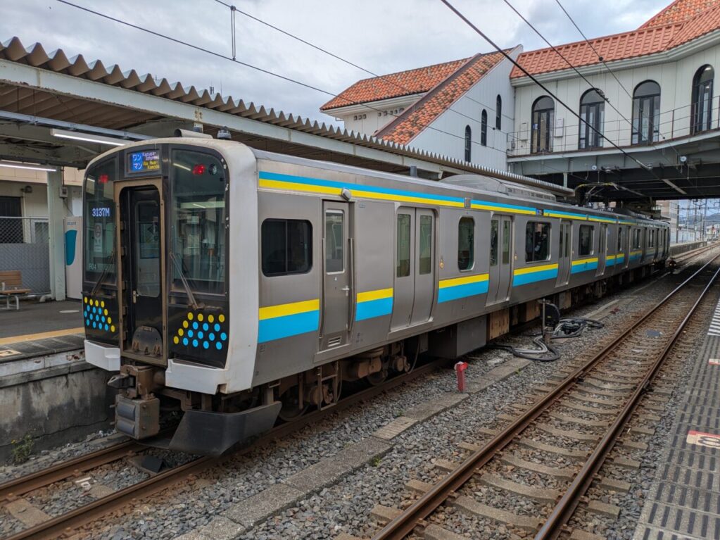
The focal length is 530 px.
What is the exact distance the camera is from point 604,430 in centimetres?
618

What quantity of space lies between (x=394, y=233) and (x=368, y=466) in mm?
2755

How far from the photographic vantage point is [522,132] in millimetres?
25197

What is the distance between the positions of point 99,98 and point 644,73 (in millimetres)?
22134

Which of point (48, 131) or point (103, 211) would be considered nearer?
point (103, 211)

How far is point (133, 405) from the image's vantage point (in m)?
4.86

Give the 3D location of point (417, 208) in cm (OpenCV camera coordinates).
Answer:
(76, -82, 699)

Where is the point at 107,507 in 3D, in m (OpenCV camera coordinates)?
(-2.05, 1.92, 4.28)

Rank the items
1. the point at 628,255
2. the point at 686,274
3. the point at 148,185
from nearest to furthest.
the point at 148,185 < the point at 628,255 < the point at 686,274

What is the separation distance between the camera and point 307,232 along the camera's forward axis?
5.28 metres

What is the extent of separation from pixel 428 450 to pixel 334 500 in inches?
55.6

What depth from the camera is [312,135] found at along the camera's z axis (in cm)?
975

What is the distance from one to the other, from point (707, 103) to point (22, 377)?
2257 cm

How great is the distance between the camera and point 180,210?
477cm

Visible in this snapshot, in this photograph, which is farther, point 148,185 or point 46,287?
point 46,287

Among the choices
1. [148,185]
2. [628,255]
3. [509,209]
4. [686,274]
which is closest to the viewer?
[148,185]

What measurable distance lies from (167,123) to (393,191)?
3940mm

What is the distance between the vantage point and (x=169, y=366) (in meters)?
4.78

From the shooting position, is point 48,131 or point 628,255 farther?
point 628,255

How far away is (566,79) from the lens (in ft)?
78.1

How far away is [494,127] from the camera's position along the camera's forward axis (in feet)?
79.2

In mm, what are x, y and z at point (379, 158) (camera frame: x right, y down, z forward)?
(432, -2453, 11554)

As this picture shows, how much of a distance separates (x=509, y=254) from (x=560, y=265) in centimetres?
336
